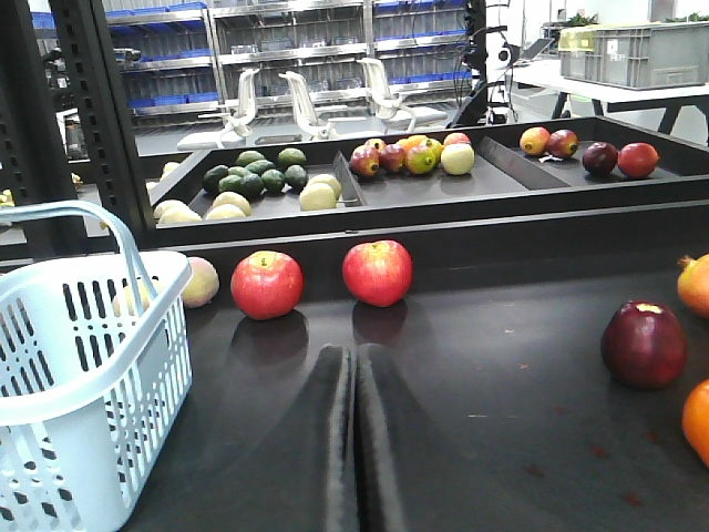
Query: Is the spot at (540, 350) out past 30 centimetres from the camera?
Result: Yep
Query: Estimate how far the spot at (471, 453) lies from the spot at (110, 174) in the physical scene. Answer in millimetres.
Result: 659 millimetres
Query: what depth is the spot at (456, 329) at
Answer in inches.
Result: 27.1 inches
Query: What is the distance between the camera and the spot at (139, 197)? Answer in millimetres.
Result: 894 millimetres
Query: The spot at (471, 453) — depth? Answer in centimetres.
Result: 48.5 centimetres
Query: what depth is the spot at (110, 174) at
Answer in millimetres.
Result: 839 millimetres
